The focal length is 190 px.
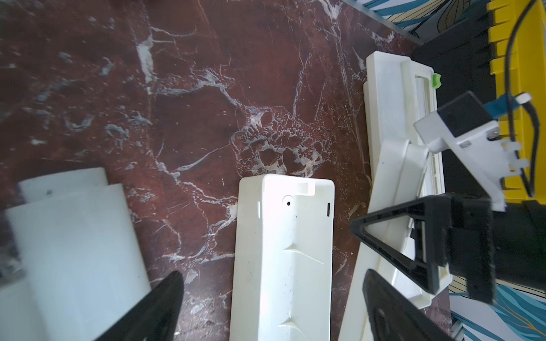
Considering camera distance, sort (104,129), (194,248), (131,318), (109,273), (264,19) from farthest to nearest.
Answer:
1. (264,19)
2. (194,248)
3. (104,129)
4. (109,273)
5. (131,318)

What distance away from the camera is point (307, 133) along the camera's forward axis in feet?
0.920

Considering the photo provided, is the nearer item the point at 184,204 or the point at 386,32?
the point at 184,204

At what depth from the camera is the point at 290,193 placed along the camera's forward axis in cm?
25.9

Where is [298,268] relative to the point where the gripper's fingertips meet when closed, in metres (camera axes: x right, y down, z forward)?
(0.034, 0.071, 0.155)

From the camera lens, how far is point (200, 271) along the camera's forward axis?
0.198m

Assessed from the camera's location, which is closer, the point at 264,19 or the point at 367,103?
the point at 264,19

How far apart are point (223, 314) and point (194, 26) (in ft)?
0.962

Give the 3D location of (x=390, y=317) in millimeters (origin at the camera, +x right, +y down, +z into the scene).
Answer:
(46, 54, 75)

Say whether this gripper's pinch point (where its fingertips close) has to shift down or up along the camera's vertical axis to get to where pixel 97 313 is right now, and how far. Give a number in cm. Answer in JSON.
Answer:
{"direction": "down", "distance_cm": 3.4}

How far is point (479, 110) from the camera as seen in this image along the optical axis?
15.2cm

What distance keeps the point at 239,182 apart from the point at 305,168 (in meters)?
0.103

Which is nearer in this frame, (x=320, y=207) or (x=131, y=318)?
(x=131, y=318)

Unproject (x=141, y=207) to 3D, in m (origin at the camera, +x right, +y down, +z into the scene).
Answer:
(-0.119, 0.032, 0.174)

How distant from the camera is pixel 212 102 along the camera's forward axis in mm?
212

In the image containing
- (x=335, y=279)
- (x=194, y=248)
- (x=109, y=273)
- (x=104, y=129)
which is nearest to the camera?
(x=109, y=273)

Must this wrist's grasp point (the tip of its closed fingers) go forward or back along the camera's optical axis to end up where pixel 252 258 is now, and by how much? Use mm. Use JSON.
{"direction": "forward", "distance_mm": 82}

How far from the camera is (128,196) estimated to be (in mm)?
170

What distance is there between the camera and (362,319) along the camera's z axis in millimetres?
199

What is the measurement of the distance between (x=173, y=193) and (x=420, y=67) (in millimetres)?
389

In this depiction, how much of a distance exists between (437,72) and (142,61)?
1.766ft

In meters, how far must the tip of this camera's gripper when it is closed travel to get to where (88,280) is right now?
0.118

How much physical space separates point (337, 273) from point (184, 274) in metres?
0.226

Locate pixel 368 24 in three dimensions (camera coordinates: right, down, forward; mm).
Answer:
(188, -267, 373)

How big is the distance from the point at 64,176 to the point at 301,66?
0.910 feet

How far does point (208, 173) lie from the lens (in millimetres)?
206

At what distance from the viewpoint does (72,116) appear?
154 mm
